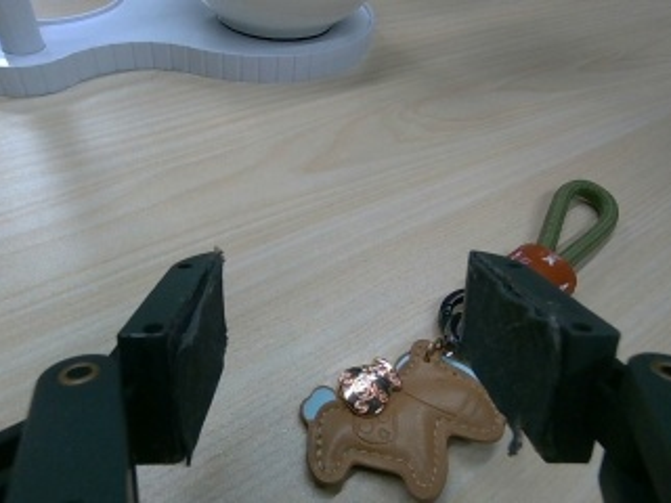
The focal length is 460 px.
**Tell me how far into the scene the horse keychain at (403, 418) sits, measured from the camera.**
Approx. 12.8 cm

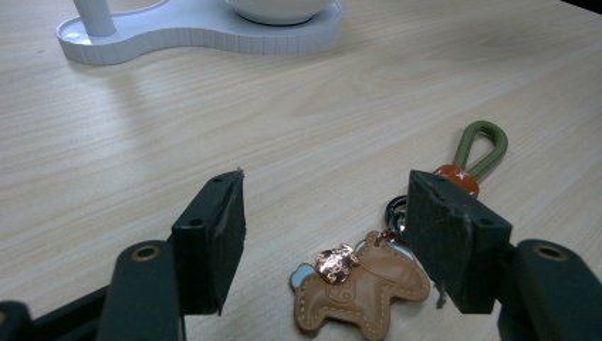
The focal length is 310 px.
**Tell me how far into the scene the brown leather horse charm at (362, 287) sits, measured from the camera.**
Approx. 12.5 cm

